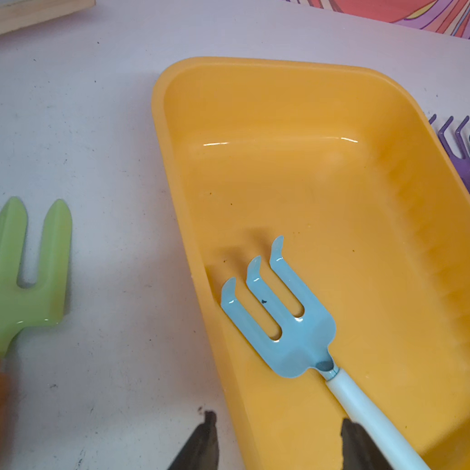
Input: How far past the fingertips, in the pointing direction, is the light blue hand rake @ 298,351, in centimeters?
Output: 12.1 centimeters.
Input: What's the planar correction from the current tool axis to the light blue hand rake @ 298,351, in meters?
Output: Right 0.017 meters; down 0.072 meters.
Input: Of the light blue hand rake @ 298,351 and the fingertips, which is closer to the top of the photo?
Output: The light blue hand rake @ 298,351.
